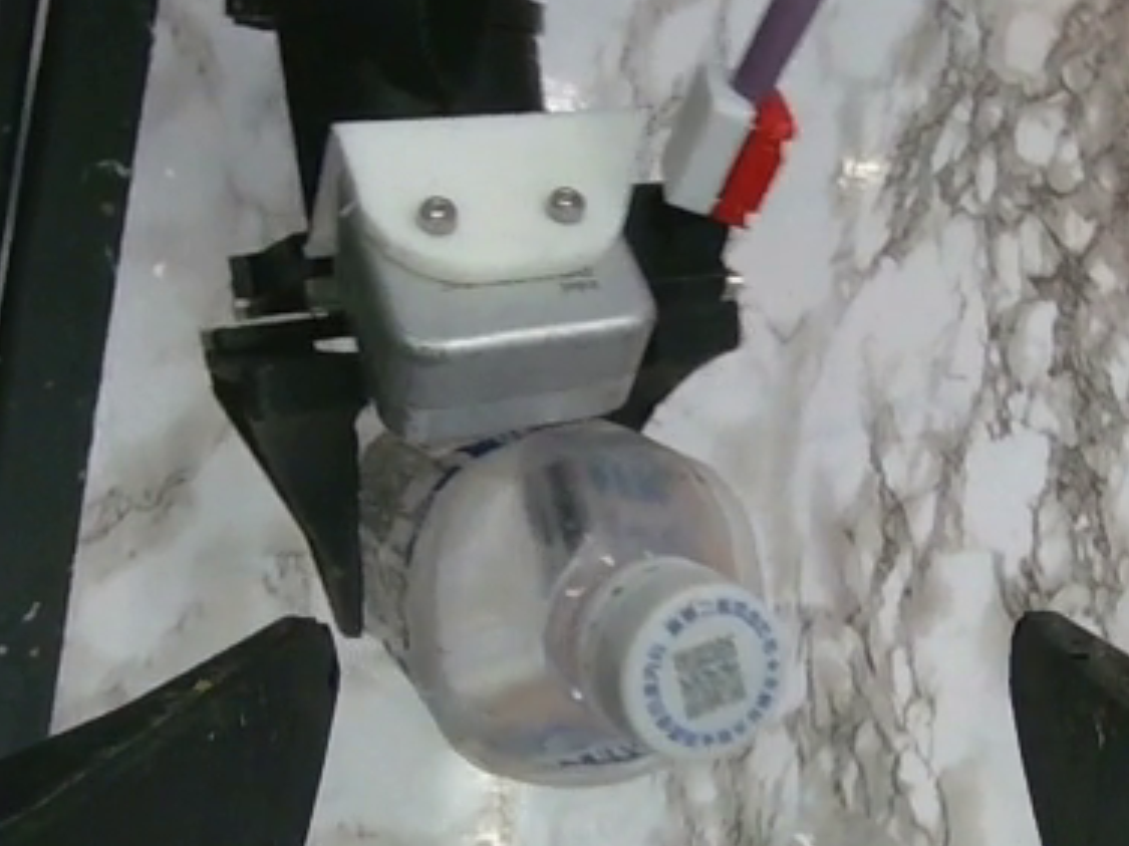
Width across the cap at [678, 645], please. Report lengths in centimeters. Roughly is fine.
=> Approximately 3 centimeters
